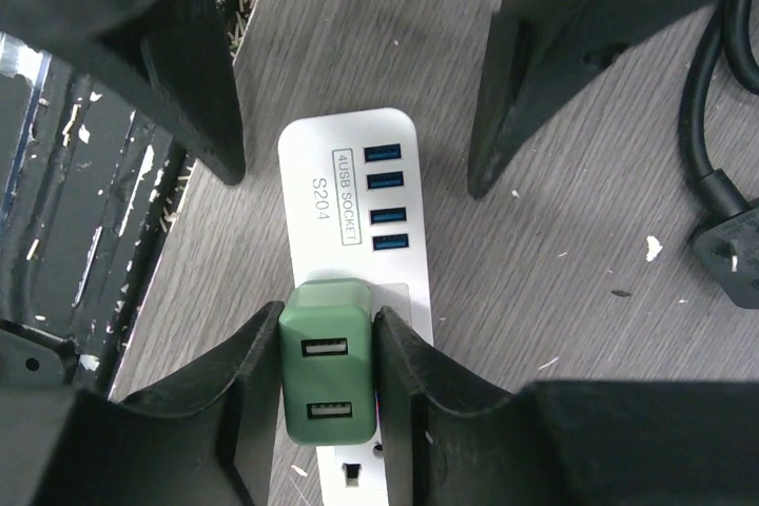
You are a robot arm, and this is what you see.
Were the black plug @ column 740, row 242 swapped with the green plug @ column 324, row 318, would the black plug @ column 740, row 242 move toward the right side of the frame? -> no
Gripper's trailing side when heading for the black plug @ column 740, row 242, camera view: right or left? -> left
If y increases upward from the bottom of the image, is the y of the green plug @ column 324, row 318 minus the y of the black plug @ column 740, row 242 negative or positive? -> negative
If you slide a sheet of paper down over the printed photo from its top edge, which of the black plug @ column 740, row 242 or the green plug @ column 324, row 318 gets hidden first? -> the black plug
